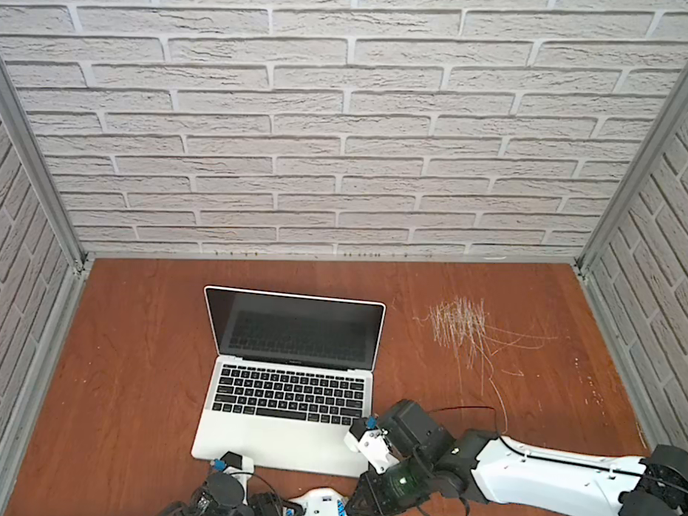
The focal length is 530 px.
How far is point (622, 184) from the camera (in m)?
1.094
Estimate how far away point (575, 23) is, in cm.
87.0
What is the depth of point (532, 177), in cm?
110.3
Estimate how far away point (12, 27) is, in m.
0.875
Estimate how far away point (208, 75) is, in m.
0.936
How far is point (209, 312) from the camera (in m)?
0.939
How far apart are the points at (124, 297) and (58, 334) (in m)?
0.156
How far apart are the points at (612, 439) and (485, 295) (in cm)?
37.3
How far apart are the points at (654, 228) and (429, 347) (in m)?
0.486
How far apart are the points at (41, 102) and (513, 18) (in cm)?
82.8
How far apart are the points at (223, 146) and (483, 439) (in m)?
0.727
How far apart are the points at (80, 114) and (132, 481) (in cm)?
67.1
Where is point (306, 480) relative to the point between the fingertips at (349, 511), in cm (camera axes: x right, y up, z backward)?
-6.7, 2.7, -6.8
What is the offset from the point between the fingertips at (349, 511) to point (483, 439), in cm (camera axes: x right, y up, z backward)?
14.8, 15.8, 18.8
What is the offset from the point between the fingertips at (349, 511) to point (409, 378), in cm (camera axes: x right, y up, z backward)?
13.3, 18.3, -20.2
